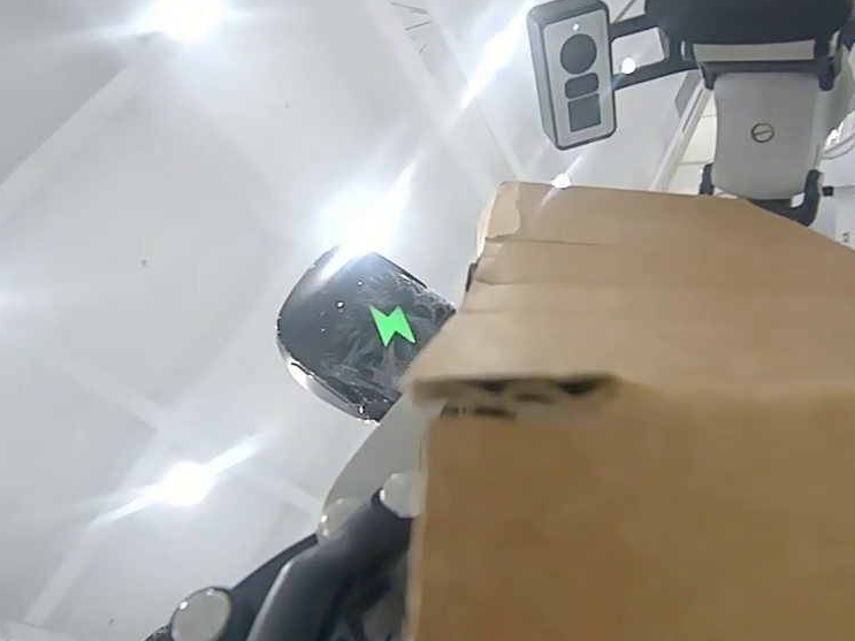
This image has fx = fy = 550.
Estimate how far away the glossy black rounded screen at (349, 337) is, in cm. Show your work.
Real size ≈ 16.3 cm
Endpoints: (313, 394), (396, 264)
Size in the image = √((396 - 313)² + (394 - 264)²) = 154 px
Depth = focal length × real size / size in the image = 550 × 16.3 / 154 = 58.2 cm
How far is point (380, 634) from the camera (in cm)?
7.7
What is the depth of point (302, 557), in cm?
7.9
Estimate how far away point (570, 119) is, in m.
0.282
